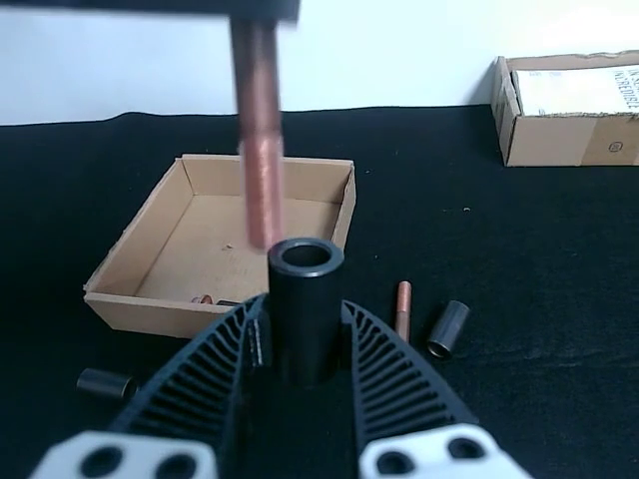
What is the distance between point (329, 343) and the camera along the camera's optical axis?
120mm

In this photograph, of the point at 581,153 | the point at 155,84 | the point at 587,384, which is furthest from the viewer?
the point at 155,84

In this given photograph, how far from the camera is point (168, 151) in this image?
0.498 meters

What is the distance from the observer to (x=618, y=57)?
16.10 inches

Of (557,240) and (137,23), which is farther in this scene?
(137,23)

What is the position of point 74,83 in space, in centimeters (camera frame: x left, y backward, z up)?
(27.5, -52.3, 17.2)

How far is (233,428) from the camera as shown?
8.7 cm

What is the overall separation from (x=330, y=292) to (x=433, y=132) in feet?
1.254

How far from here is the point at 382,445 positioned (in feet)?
0.257

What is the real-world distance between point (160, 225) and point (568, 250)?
1.029 feet

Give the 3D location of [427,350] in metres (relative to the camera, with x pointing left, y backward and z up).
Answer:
(-0.072, -0.286, -0.074)

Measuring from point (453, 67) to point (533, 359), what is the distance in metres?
0.298

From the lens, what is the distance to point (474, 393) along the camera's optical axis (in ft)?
0.864

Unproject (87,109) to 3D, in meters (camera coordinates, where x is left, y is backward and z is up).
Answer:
(0.271, -0.545, 0.148)

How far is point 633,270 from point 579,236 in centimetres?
4.2

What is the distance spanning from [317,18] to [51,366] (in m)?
0.371

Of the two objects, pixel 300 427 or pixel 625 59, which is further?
pixel 625 59

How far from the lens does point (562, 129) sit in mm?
360

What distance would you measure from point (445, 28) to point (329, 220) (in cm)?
21.6

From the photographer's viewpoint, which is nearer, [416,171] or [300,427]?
[300,427]

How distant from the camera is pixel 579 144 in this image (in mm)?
368

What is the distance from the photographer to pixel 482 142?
434 mm

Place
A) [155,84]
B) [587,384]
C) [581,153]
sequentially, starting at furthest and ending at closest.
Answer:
[155,84] > [581,153] > [587,384]
